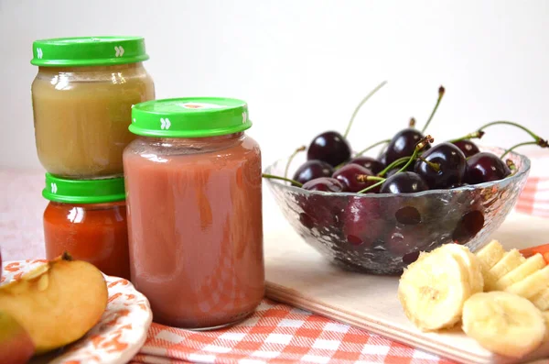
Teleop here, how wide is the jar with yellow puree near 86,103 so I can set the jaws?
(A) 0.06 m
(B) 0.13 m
(A) 0.06 m
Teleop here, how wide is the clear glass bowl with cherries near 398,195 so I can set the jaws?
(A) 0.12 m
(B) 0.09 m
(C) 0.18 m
(A) 0.12 m
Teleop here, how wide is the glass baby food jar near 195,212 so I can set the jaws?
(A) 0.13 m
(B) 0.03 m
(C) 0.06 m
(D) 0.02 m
(C) 0.06 m
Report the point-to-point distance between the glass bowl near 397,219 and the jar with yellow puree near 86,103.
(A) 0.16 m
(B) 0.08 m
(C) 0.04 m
(A) 0.16 m
